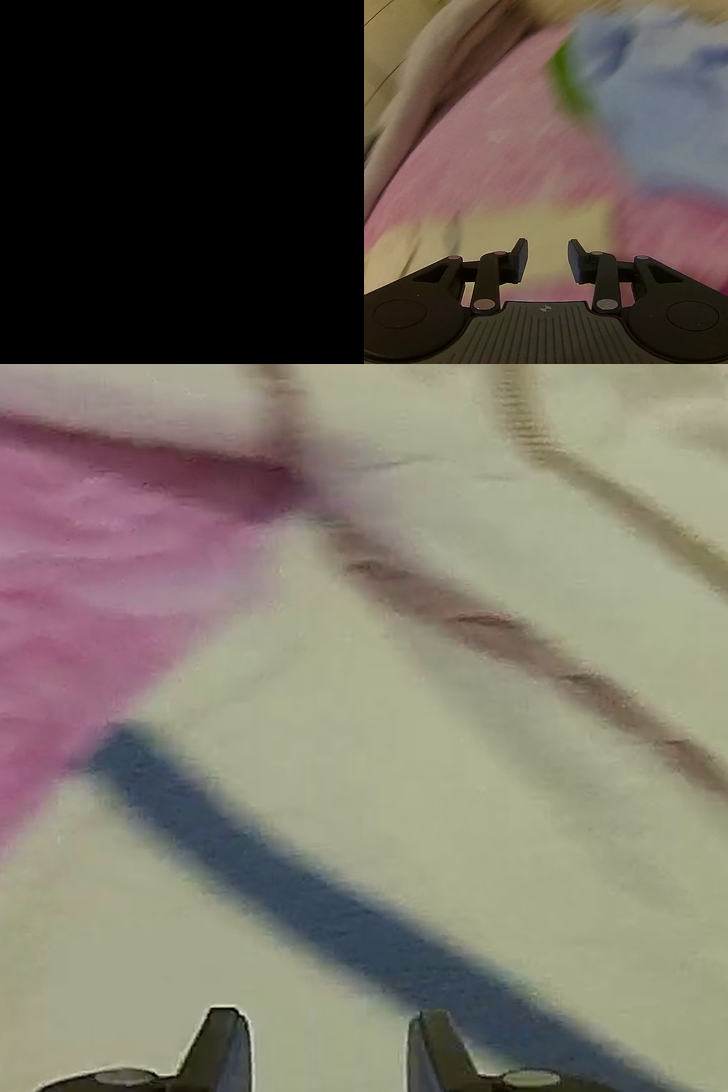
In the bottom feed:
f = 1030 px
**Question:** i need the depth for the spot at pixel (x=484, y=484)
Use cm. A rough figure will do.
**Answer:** 36 centimetres

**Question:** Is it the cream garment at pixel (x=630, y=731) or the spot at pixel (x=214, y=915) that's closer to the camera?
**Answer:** The spot at pixel (x=214, y=915)

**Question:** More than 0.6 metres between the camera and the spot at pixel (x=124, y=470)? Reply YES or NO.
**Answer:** NO

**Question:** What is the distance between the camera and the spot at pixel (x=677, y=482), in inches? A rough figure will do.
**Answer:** 16 inches

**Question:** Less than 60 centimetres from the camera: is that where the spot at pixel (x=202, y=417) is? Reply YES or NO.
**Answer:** YES

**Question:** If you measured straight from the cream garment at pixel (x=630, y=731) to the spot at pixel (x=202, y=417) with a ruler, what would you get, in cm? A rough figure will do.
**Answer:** 17 centimetres

